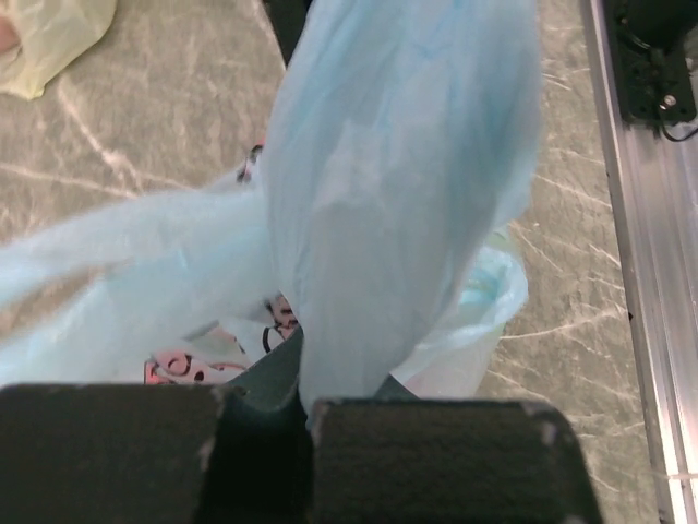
**Question:** Please tell me the depth of pixel column 645, row 455 as seen from the camera.
(1) 70.8cm
(2) 33.4cm
(3) 15.8cm
**Answer:** 2

**Question:** Between pixel column 491, row 374 and pixel column 644, row 119, which is further from where the shot was taken?
(1) pixel column 644, row 119
(2) pixel column 491, row 374
**Answer:** 1

**Question:** distance camera pixel column 598, row 292
(1) 127.4cm
(2) 67.7cm
(3) 36.0cm
(4) 239.6cm
**Answer:** 3

